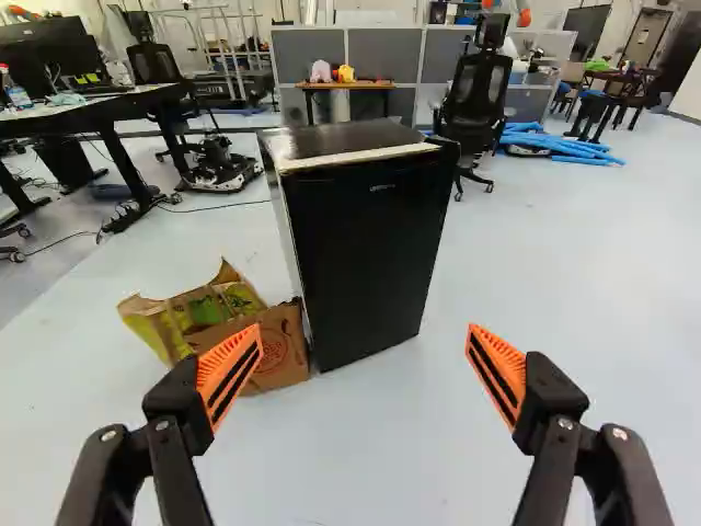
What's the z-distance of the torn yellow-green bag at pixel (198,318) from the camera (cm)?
103.3
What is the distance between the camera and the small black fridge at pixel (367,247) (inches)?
28.0
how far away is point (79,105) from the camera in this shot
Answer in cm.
130.8
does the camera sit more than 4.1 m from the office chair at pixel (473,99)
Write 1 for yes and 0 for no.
0
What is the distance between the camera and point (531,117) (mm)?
3262
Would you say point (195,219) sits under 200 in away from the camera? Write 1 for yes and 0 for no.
1
